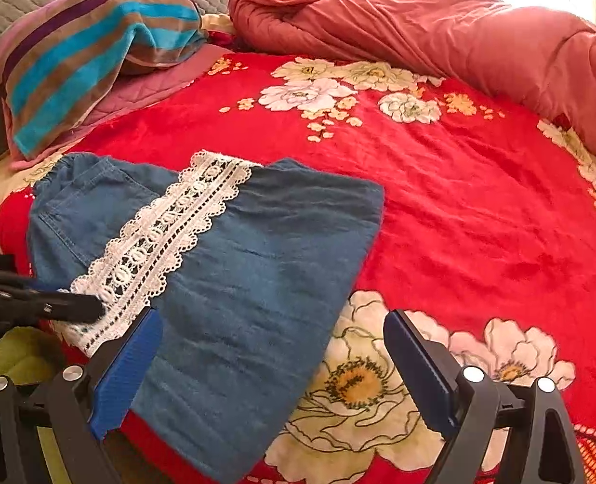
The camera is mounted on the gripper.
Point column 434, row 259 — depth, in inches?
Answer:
Point column 434, row 259 appears at a camera distance of 8 inches.
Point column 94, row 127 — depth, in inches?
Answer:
Point column 94, row 127 appears at a camera distance of 19 inches.
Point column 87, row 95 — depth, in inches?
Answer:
Point column 87, row 95 appears at a camera distance of 17 inches.
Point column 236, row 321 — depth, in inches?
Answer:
Point column 236, row 321 appears at a camera distance of 7 inches.
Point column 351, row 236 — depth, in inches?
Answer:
Point column 351, row 236 appears at a camera distance of 8 inches.
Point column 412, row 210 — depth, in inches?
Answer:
Point column 412, row 210 appears at a camera distance of 10 inches.
